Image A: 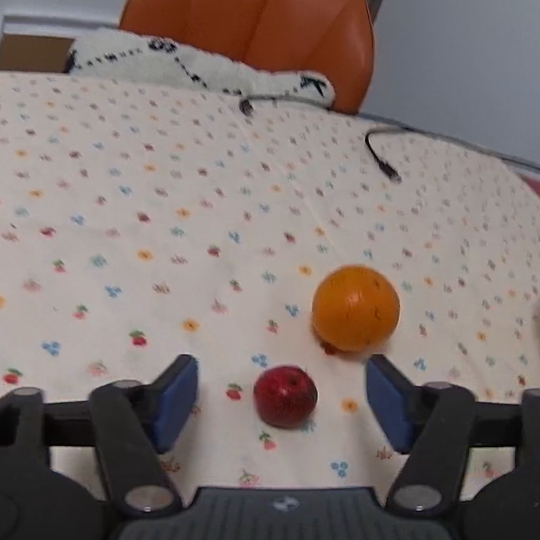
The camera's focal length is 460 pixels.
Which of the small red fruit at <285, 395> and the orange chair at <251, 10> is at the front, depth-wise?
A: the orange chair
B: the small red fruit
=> B
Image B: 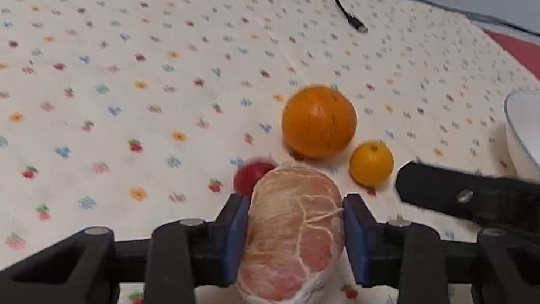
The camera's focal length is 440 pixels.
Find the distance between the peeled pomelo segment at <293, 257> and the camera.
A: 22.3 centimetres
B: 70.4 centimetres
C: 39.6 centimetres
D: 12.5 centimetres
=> D
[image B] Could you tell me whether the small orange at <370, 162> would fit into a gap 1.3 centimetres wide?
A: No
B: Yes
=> A
